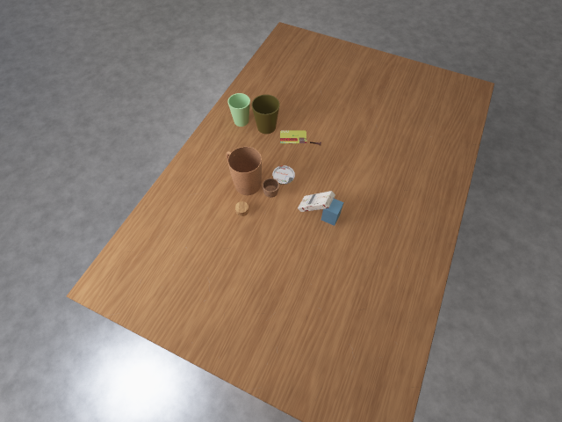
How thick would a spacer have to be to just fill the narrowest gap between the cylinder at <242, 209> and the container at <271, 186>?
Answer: ~6.2 centimeters.
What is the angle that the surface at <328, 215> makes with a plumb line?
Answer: ~1 degree.
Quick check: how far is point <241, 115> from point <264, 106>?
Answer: ~8.4 centimeters.
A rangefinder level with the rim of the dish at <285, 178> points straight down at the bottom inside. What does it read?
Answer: ~0.8 centimeters.
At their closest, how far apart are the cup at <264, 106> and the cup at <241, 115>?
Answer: ~1.1 centimeters.
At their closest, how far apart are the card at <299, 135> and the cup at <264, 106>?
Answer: ~1.8 centimeters.
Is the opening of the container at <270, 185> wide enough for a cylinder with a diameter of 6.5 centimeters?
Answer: No.
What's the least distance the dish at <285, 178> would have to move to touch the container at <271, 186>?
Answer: ~1.1 centimeters.
